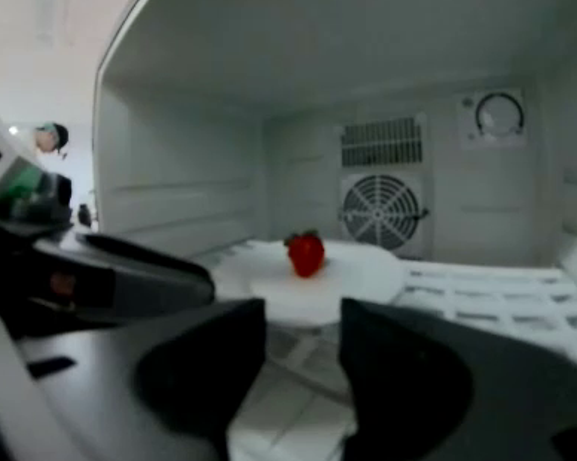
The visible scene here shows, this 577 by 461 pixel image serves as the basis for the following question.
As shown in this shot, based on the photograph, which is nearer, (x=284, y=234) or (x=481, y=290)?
(x=481, y=290)

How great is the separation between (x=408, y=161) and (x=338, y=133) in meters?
0.085

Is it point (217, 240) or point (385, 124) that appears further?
point (217, 240)

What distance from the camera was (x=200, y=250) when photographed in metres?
0.258

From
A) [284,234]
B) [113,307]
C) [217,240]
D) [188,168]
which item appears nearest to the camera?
[113,307]

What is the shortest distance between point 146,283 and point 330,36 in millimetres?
186

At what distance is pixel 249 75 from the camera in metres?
0.175

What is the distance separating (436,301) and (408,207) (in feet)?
0.336

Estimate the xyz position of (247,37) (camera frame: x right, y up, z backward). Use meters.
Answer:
(-0.030, 0.130, -0.119)

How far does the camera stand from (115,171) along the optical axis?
0.567 feet

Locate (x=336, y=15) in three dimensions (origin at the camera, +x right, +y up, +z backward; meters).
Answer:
(0.028, 0.127, -0.095)

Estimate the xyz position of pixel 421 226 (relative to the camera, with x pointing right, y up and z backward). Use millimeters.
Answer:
(131, 0, -203)

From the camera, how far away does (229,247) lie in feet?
0.958

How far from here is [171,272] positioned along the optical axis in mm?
117

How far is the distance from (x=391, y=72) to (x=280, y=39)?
0.106 m

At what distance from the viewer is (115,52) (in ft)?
0.373

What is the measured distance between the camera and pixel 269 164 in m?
0.306

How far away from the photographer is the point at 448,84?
0.501 ft

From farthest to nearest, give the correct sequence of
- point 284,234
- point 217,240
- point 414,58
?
point 284,234, point 217,240, point 414,58

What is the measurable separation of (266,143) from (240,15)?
204 mm

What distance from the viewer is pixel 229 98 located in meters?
0.227

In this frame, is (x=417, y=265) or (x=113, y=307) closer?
(x=113, y=307)

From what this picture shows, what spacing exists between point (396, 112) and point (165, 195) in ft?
0.828
